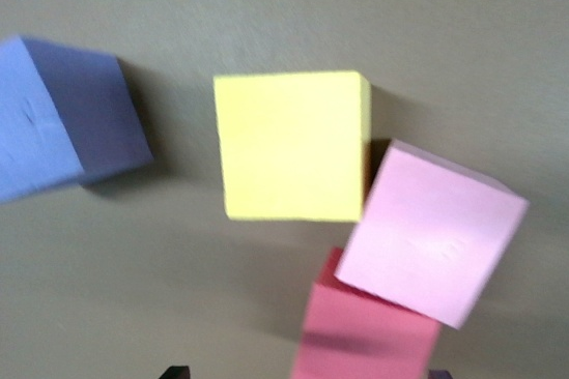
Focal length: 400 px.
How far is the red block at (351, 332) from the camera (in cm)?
18.9
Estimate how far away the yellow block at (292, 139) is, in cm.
16.1
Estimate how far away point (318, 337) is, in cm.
19.1
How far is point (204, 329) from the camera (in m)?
0.273
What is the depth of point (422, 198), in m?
0.166
